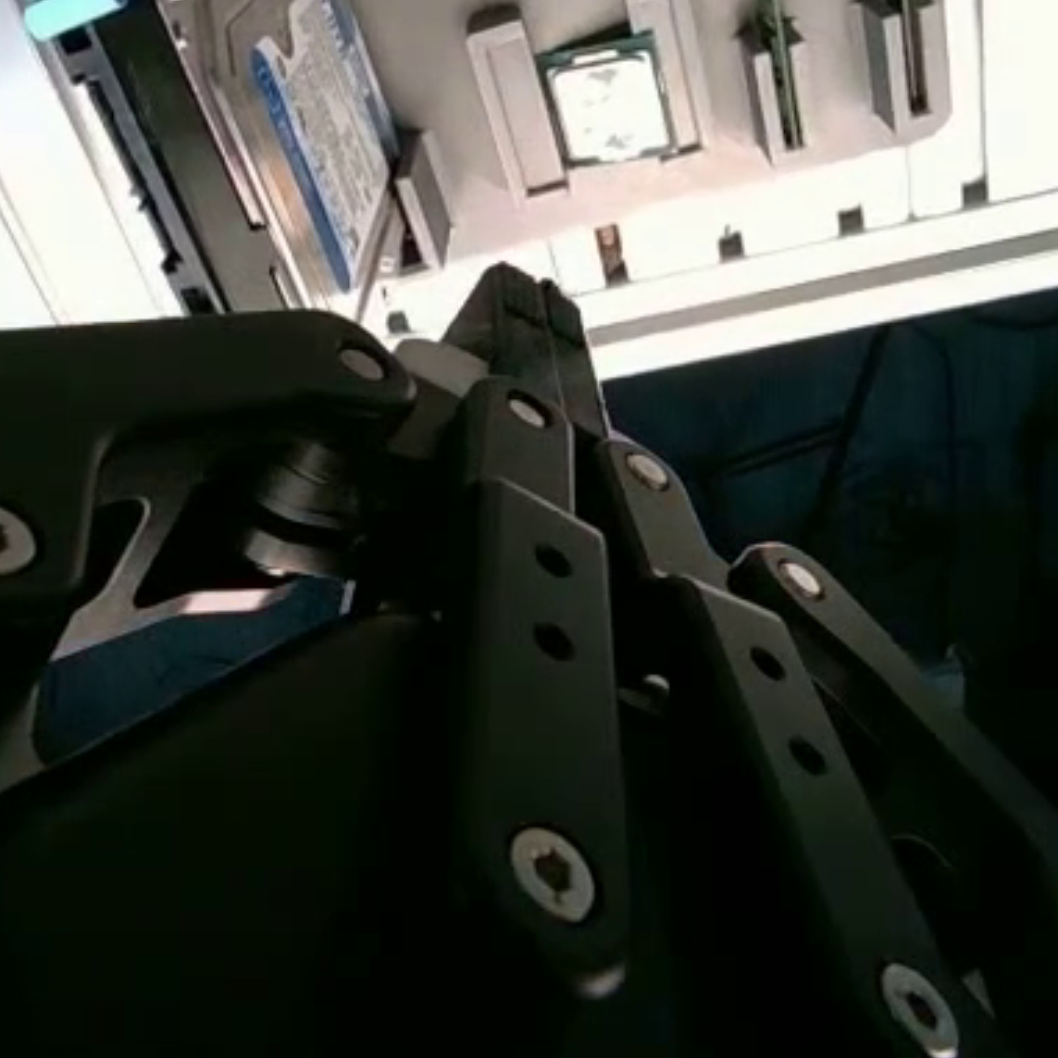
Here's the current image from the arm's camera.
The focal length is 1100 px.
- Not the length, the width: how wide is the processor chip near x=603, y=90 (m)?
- Just about 0.033 m.
